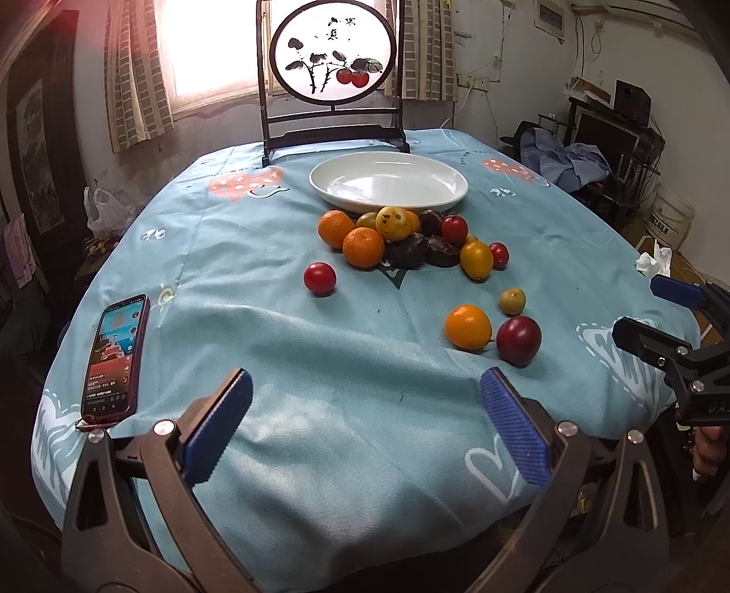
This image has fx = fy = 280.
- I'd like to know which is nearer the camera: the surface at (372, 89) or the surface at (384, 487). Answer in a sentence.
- The surface at (384, 487) is nearer the lens.
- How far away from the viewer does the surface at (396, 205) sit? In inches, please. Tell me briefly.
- Estimated at 15.7 in.
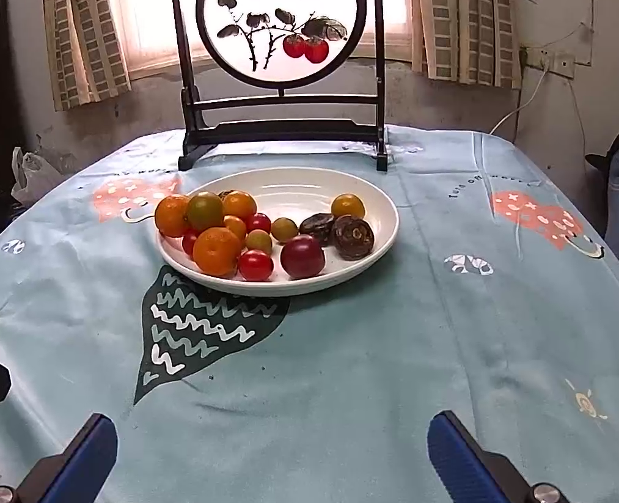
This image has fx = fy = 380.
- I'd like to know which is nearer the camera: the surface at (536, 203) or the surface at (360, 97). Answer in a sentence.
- The surface at (536, 203) is nearer the lens.
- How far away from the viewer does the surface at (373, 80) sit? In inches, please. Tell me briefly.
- Estimated at 45.5 in.
